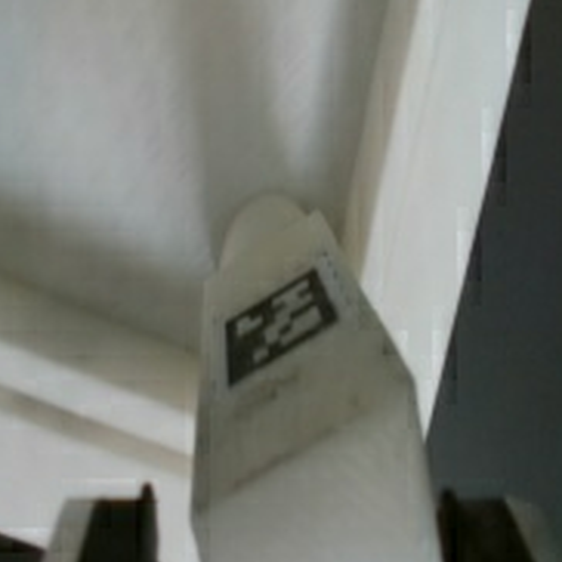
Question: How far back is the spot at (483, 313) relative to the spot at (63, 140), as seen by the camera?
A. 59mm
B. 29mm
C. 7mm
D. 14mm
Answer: B.

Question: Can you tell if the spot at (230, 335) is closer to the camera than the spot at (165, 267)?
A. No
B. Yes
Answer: B.

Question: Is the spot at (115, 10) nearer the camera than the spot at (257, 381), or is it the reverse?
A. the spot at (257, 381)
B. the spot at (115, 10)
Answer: A.

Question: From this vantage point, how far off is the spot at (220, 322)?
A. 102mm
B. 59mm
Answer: A.

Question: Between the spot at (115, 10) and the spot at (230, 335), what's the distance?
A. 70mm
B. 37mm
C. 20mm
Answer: A.

